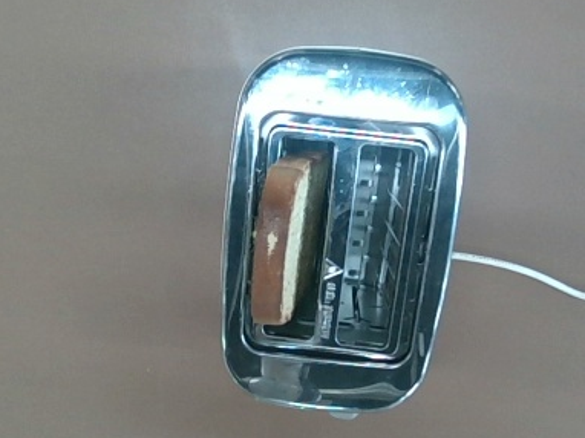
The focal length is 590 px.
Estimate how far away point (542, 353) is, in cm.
59.4
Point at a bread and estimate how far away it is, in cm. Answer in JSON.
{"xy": [293, 199], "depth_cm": 34.8}
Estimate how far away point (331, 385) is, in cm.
42.2
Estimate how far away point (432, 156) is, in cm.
38.5
